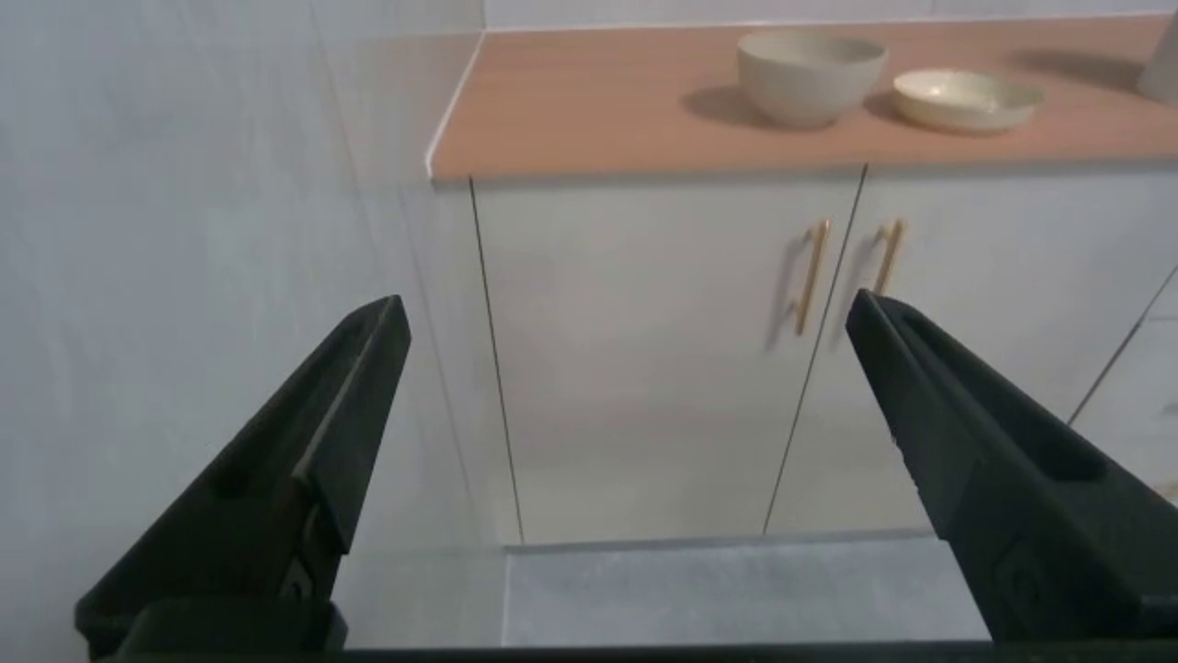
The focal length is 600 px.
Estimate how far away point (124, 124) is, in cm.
17.7
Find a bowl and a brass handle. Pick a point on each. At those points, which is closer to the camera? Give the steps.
Bowl: at (807, 70), depth ≈ 53.5 cm
Brass handle: at (889, 236), depth ≈ 62.4 cm
Compare the depths: 53.5 < 62.4
Closer to the camera: bowl
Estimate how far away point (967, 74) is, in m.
0.65
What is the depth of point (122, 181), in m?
0.18
